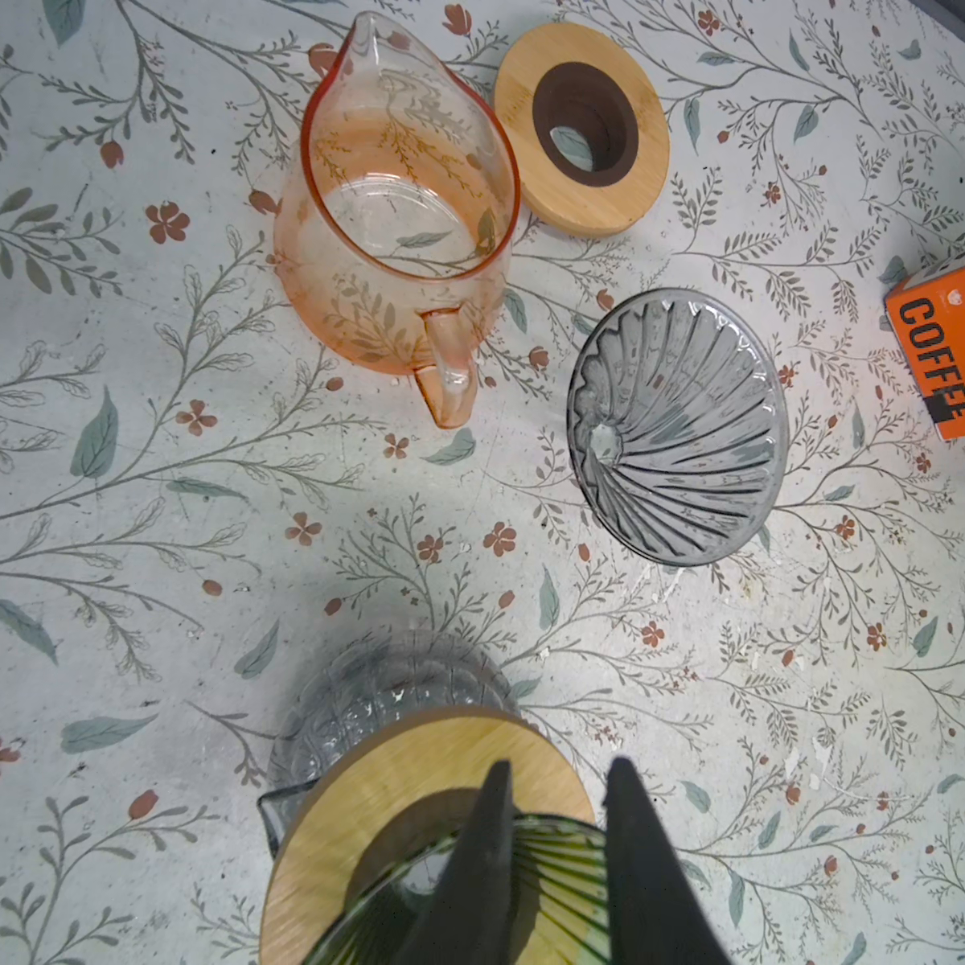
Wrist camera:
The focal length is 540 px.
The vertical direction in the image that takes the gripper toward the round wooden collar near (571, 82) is up.
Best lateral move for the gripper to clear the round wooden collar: left.
